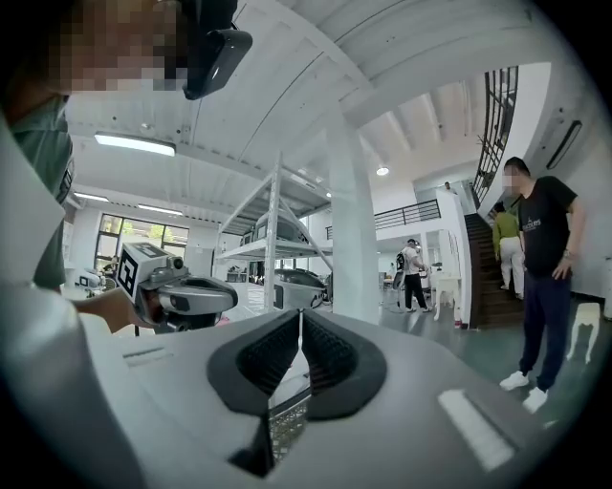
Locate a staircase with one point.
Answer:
(486,274)

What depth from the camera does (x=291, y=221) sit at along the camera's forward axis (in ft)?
3.081

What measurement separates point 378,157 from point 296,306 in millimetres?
6000

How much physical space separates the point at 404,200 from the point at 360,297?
238.51 inches

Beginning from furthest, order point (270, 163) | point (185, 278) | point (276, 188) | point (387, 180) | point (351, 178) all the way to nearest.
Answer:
point (387, 180), point (270, 163), point (351, 178), point (276, 188), point (185, 278)

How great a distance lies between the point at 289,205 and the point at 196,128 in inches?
60.31

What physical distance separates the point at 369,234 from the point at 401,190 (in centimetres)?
595.8

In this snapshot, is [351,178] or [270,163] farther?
[270,163]

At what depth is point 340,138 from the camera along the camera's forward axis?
100.9cm

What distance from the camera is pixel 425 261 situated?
414.3 centimetres

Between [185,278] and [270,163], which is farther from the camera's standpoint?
[270,163]

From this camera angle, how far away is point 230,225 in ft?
5.599

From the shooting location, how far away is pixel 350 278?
0.820 meters

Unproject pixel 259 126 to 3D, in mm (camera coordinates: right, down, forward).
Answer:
(-510, -1292, 1366)

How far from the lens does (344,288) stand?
2.740 ft

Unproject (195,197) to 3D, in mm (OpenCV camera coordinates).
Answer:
(-2538, -971, 2828)

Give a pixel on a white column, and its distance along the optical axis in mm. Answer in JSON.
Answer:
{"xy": [356, 229], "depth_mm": 839}

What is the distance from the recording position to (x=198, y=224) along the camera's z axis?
4.085 m

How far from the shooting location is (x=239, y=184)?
2519 mm
